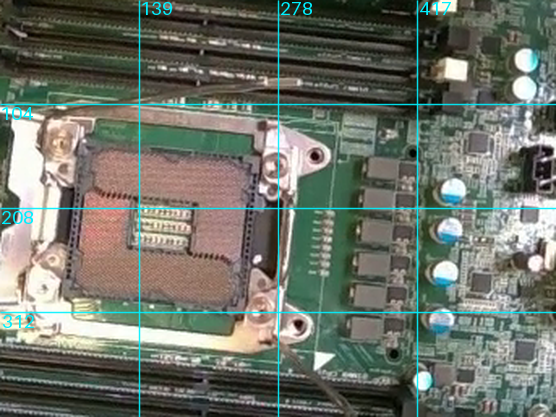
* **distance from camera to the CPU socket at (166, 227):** 209 mm.
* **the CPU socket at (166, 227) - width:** 58 mm.
